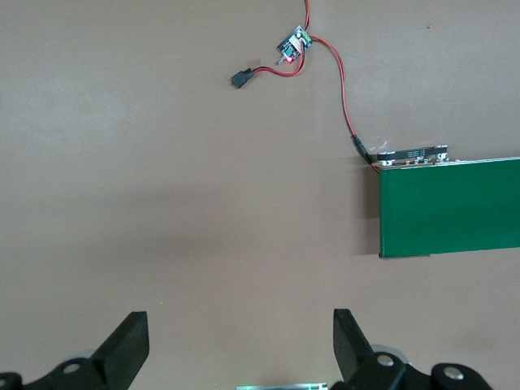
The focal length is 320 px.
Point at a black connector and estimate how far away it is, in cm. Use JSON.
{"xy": [242, 76], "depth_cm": 52.6}
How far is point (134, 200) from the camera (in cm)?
58.9
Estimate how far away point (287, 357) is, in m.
0.66
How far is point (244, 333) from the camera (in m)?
0.65
